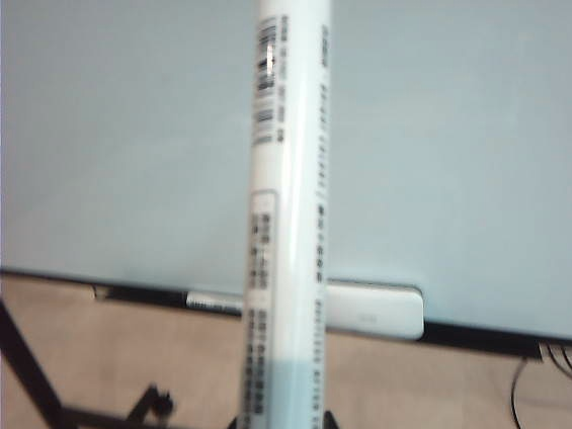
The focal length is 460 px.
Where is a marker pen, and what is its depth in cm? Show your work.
Position in the image: (289, 202)
Opposite edges: (248, 241), (325, 244)
Size in the image = √((325 - 248)² + (244 - 241)²) = 77 px
Actual size ≈ 1.3 cm
Depth = focal length × actual size / size in the image = 460 × 1.3 / 77 = 7.8 cm
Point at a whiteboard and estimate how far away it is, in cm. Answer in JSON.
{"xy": [485, 151], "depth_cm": 43.0}
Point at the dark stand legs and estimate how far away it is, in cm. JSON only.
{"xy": [61, 424], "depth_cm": 98.7}
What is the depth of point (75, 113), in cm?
54.9
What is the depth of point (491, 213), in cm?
46.1
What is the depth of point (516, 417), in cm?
118.5
